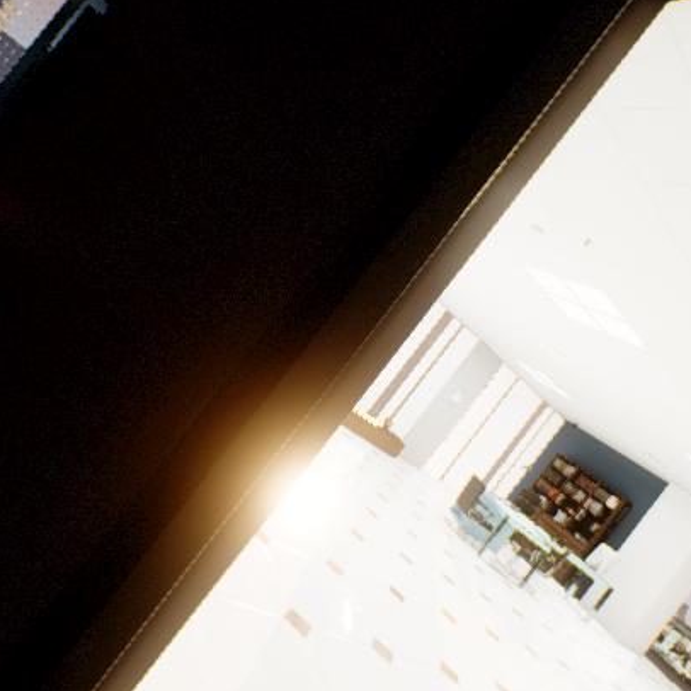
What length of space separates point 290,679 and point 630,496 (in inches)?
436

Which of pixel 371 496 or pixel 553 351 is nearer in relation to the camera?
pixel 371 496

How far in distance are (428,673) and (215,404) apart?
3.48 metres

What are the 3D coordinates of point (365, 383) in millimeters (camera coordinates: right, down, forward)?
(41, 79, 1157)

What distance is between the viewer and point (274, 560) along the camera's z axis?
3625 mm

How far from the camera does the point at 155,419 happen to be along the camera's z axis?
1093 mm

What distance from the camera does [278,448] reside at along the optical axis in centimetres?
106

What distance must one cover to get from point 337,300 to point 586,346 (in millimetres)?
5904

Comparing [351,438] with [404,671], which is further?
[351,438]

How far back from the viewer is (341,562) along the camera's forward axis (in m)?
4.38

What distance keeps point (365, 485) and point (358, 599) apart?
3.21 meters

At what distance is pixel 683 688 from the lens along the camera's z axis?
10616 millimetres

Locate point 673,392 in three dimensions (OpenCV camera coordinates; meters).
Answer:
(3.34, 0.47, 5.56)

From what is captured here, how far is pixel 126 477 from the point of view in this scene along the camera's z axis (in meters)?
1.09

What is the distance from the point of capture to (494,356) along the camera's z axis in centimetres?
1182

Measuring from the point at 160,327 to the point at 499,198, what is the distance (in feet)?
2.46

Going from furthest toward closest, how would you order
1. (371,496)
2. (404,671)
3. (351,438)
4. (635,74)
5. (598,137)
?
1. (351,438)
2. (371,496)
3. (404,671)
4. (598,137)
5. (635,74)

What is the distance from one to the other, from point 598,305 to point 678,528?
25.8ft

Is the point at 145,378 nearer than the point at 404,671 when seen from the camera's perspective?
Yes

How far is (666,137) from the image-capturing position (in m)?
2.33

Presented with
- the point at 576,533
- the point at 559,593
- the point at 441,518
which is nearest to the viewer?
the point at 441,518

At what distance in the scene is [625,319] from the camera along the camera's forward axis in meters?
4.64

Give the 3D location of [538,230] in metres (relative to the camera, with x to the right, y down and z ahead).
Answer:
(1.49, -0.89, 4.16)
